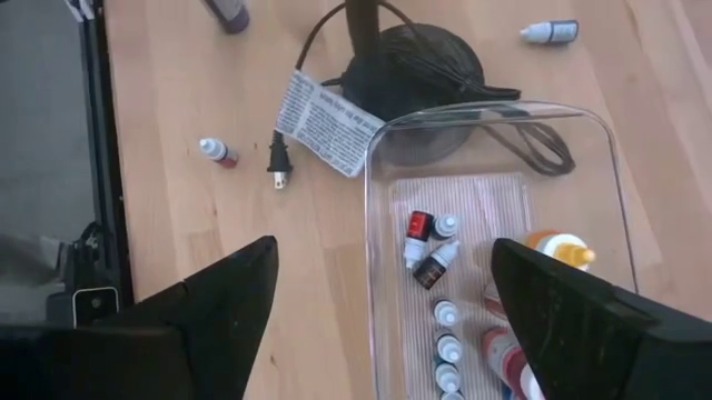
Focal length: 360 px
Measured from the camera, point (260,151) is 35.5 cm away.
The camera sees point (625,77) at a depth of 32.9 cm.
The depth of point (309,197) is 34.2 cm.
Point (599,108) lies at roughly 32.7 cm from the camera.
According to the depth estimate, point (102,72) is 39.1 cm from the camera.
